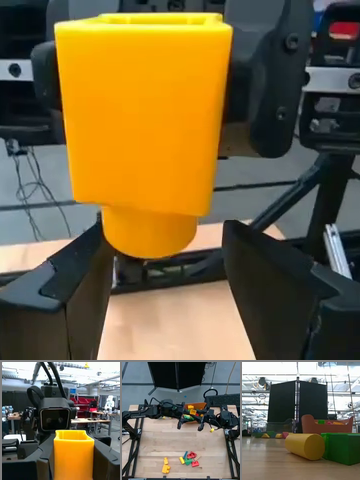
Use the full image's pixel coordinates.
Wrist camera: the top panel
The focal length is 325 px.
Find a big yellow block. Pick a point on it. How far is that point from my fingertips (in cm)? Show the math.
Where the fingertips would meet: at (170, 240), depth: about 11.0 cm
Big yellow block: at (143, 104), depth: about 6.4 cm
Forward = object depth - fingertip depth = 6.4 - 11.0 = -4.6 cm
Right of the fingertips: about -1.0 cm
Down from the fingertips: about -3.5 cm
Distance = sqrt(forward^2 + right^2 + down^2) = sqrt((-4.6)^2 + (-1.0)^2 + (-3.5)^2) = 5.9 cm
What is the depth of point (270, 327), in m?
0.077
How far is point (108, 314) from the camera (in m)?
0.562
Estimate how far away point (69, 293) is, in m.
0.060
